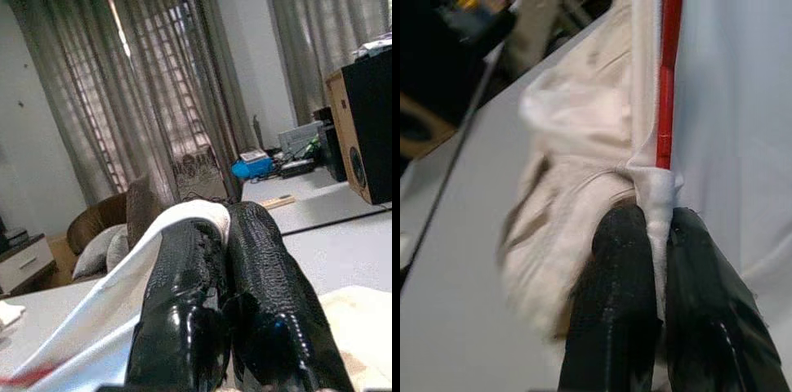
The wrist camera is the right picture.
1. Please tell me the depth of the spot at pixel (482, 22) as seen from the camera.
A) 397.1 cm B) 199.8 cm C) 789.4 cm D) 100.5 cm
D
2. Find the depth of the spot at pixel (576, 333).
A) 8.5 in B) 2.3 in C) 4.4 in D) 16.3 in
B
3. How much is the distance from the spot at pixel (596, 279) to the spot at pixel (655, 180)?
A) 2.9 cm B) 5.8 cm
A
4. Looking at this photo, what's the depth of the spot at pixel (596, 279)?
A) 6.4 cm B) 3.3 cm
A
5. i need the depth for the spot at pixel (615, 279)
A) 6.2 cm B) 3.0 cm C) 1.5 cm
A
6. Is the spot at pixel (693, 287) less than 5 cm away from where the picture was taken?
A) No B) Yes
A
